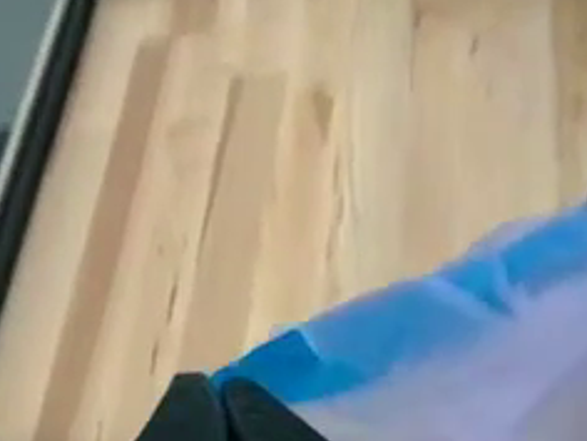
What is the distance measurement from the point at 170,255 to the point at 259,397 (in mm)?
457

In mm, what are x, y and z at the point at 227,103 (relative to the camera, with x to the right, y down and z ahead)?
(-51, -86, 610)

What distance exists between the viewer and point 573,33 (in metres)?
0.58

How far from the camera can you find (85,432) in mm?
488

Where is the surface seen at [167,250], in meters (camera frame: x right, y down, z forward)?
(-0.087, 0.021, 0.549)

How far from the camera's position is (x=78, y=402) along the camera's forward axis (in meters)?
0.50

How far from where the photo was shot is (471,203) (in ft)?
1.71

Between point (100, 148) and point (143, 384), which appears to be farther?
point (100, 148)

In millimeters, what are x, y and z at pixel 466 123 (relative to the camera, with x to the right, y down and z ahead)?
(109, -62, 556)

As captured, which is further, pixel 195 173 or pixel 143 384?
pixel 195 173

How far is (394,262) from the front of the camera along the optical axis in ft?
1.67

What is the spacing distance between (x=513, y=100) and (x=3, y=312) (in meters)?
0.37

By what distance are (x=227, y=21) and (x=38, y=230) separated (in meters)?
0.23

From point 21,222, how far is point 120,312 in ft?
0.40

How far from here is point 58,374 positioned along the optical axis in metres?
0.52

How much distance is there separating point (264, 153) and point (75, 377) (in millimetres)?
204

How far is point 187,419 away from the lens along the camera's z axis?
8.6 centimetres

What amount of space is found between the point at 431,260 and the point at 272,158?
0.14m

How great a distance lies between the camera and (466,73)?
1.895 ft

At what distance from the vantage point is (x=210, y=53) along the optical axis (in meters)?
0.64
